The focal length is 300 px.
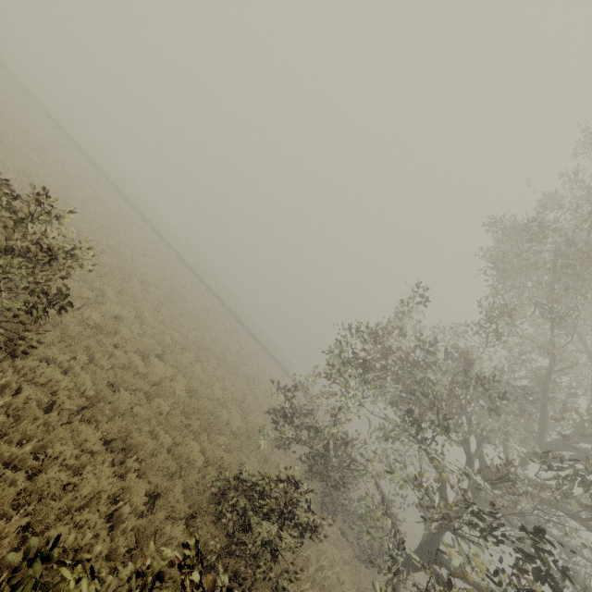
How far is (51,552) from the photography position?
2.72 m

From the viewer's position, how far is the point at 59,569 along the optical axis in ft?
8.39

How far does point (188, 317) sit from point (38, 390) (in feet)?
42.6

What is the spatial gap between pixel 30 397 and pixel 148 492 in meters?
3.33

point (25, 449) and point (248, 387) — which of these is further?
point (248, 387)

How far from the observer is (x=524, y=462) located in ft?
32.2

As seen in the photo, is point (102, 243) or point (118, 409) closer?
point (118, 409)

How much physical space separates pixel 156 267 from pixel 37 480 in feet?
58.8

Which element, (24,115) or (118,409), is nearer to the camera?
(118,409)

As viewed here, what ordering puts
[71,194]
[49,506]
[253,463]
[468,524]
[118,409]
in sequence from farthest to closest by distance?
[71,194], [253,463], [118,409], [468,524], [49,506]

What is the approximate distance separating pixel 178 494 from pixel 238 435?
5.72m

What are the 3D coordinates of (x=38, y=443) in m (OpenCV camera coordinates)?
(-4.58, 2.62, 5.27)

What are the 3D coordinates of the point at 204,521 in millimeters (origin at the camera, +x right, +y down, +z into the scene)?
(-2286, 5651, 7426)

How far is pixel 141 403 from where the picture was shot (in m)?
8.47

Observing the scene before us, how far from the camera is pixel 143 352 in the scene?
1099cm

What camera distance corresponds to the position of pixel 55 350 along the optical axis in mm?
7312

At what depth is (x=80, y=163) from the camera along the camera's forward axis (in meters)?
24.3

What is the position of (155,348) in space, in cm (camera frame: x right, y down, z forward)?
(-529, 197, 1117)

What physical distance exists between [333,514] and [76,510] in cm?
1234

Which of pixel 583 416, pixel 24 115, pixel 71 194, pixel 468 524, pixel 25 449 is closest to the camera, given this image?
pixel 25 449
